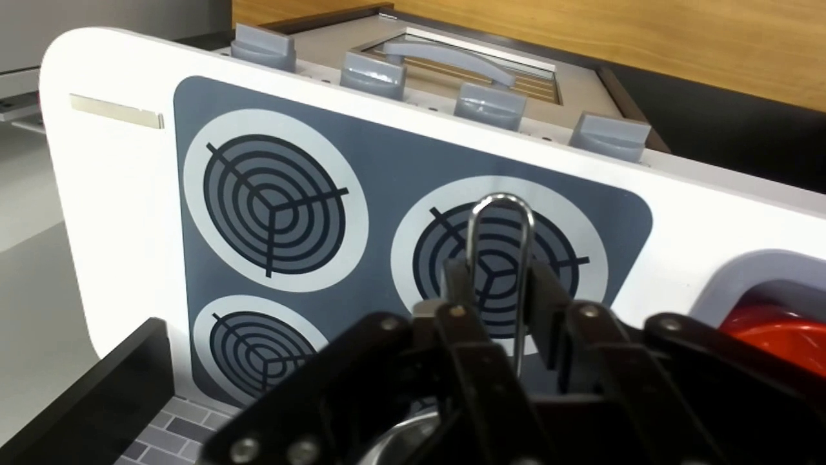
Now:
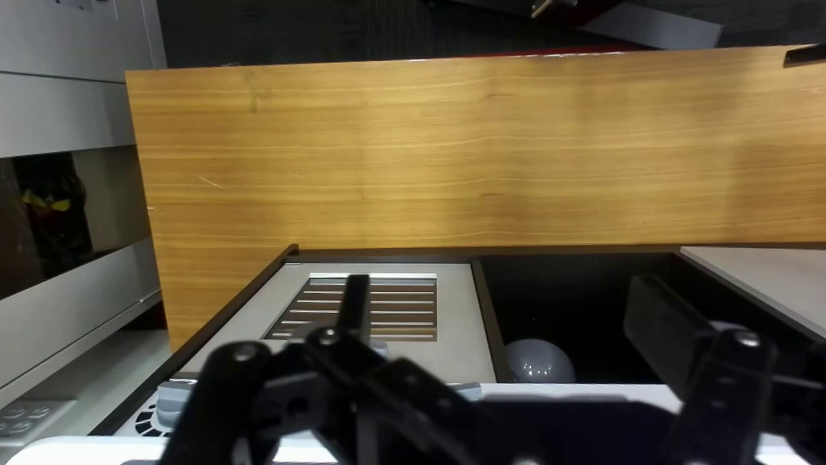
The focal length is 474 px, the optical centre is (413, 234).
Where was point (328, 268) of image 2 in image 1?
[428, 30]
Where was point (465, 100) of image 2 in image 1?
out of view
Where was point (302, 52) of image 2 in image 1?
out of view
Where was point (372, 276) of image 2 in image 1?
[478, 50]
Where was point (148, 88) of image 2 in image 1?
out of view
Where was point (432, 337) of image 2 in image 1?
[557, 106]
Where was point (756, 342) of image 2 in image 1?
on the gripper
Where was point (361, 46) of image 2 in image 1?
out of view
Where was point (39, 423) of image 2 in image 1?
hidden
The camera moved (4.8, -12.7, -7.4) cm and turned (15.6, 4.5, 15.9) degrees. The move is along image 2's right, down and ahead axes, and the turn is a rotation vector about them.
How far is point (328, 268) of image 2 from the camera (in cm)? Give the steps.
Match in image 1: (428, 30)
Lens distortion: small
Corrected for the turn = (428, 30) rotated by (-15.6, -4.5, -15.9) degrees = (356, 176)
Parallax in y = 176 - 268 = -92 px
Pixels from centre = 176 - 234 = -58 px
Depth = (focal length · move down - pixels from centre · move ahead) / parallax = (474 · (-12.7) - (-58) · (-7.4)) / (-92) = (-6019.8 - 429.2) / (-92) = -6449 / (-92) = 70.1 cm
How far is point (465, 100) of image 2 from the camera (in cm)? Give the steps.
Match in image 1: out of view, so can't triangulate
Depth by eye ≈ 72.1 cm
